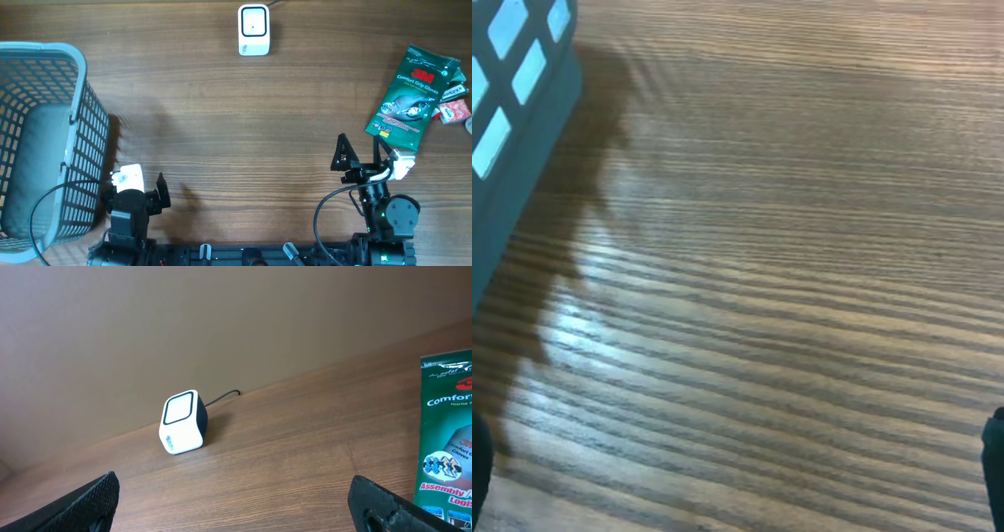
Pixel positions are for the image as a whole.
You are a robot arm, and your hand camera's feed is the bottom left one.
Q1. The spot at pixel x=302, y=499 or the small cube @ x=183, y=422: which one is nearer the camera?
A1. the spot at pixel x=302, y=499

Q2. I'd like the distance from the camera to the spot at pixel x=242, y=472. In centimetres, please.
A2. around 38.5 centimetres

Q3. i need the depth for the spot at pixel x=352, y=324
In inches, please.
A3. around 21.2 inches

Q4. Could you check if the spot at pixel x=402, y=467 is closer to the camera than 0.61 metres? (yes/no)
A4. yes

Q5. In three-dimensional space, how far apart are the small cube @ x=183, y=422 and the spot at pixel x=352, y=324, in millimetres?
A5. around 434 millimetres

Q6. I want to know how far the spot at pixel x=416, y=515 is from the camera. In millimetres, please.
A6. around 63 millimetres

